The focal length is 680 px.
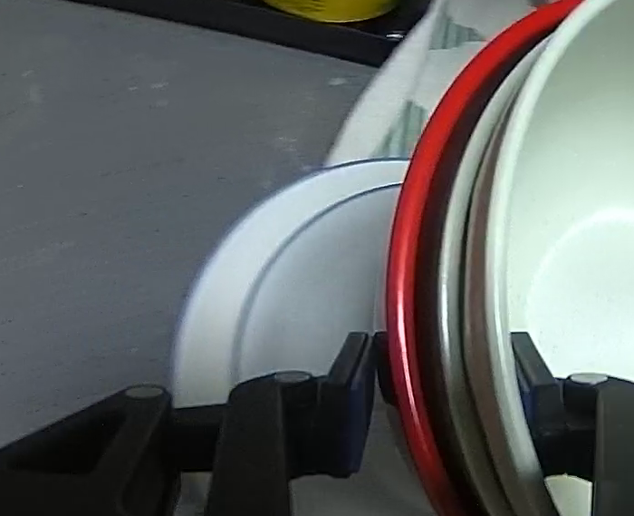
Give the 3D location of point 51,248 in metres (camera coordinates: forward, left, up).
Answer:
(0.312, 0.130, 0.002)

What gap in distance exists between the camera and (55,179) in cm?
32.8

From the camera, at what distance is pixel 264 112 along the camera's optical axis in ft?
1.191

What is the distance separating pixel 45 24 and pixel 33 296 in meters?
0.171

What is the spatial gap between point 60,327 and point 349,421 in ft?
0.735

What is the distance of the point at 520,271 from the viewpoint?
0.162 meters

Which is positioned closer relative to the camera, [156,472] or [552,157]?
[156,472]

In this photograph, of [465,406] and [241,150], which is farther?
[241,150]

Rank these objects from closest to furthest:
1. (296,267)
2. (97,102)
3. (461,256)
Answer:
(461,256), (296,267), (97,102)

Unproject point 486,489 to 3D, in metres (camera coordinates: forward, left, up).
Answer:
(0.105, -0.027, -0.039)

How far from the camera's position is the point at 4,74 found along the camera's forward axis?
0.349 metres

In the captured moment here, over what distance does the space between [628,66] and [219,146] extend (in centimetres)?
24.1

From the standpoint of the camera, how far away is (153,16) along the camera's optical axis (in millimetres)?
381

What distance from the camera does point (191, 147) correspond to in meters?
0.347

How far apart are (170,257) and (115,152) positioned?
0.066 m

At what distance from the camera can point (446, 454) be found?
112 mm

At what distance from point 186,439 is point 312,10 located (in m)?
0.302

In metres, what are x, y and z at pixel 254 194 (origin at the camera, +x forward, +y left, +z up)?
(0.341, 0.032, 0.032)

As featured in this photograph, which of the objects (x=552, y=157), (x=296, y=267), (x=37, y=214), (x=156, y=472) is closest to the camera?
(x=156, y=472)

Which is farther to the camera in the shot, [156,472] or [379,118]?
[379,118]

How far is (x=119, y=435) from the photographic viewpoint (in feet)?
0.290

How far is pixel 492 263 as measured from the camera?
0.335 feet

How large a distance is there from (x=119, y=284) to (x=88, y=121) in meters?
0.095
